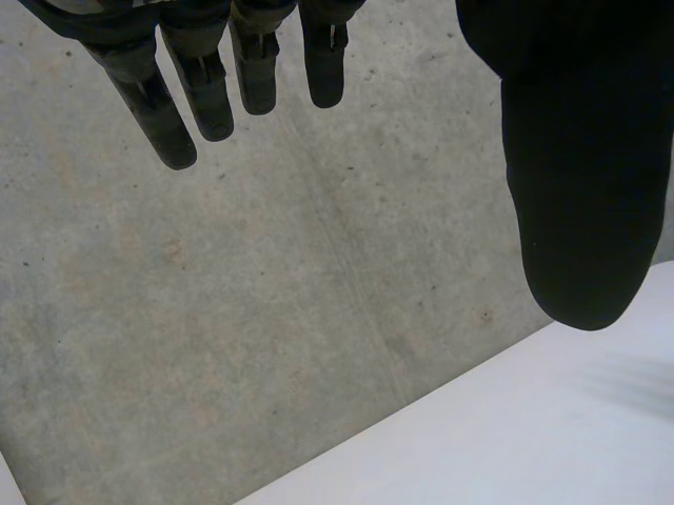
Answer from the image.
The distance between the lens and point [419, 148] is seventy-six centimetres.
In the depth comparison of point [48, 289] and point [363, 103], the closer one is point [48, 289].
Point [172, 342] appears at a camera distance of sixty-four centimetres.
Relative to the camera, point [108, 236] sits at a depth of sixty-two centimetres.
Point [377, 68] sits seventy-four centimetres from the camera.
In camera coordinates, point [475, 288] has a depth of seventy-seven centimetres.
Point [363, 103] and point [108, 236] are forty-seven centimetres apart.
